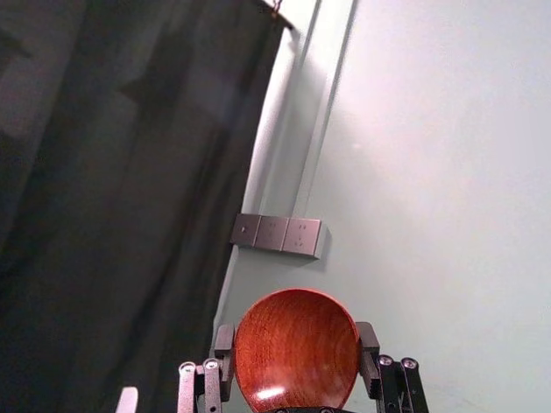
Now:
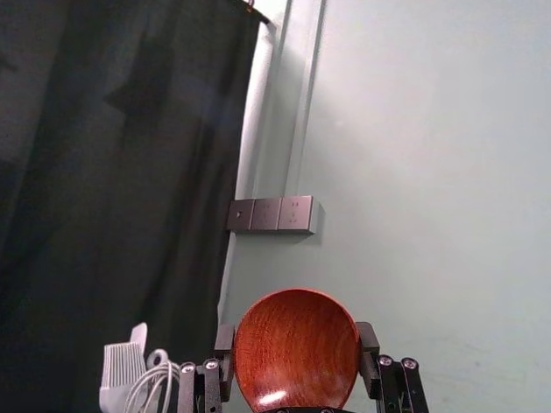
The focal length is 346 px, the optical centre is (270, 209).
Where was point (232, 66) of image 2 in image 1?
[251, 73]
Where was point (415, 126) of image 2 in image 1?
[435, 162]
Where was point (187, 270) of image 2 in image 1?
[186, 281]
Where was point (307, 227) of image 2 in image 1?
[313, 253]
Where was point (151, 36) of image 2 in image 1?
[171, 36]
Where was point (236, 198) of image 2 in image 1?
[243, 211]
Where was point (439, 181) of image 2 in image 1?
[454, 224]
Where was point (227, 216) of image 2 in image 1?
[232, 229]
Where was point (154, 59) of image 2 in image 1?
[172, 61]
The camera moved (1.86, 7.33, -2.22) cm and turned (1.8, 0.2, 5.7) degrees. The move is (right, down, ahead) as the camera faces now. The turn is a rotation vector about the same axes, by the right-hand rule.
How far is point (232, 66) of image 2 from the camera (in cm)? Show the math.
Match in image 1: (251, 73)
Lens distortion: small
Without the rotation = (251, 73) rotated by (-1.8, -0.2, -5.7) degrees = (237, 88)
Disparity in y = 88 - 66 = 22 px
Pixels from centre = 88 - 209 = -121 px
Depth = (focal length * move down - pixels from centre * move ahead) / disparity = (346 * 7.33 - (-121) * (-2.22)) / 22 = (2536.18 - 268.62) / 22 = 2267.56 / 22 = 103.1 cm
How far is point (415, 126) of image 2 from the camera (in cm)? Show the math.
Match in image 1: (435, 162)
Lens distortion: small
Without the rotation = (435, 162) rotated by (-1.8, -0.2, -5.7) degrees = (428, 157)
Disparity in y = 157 - 126 = 31 px
Pixels from centre = 157 - 209 = -52 px
Depth = (focal length * move down - pixels from centre * move ahead) / disparity = (346 * 7.33 - (-52) * (-2.22)) / 31 = (2536.18 - 115.44) / 31 = 2420.74 / 31 = 78.1 cm
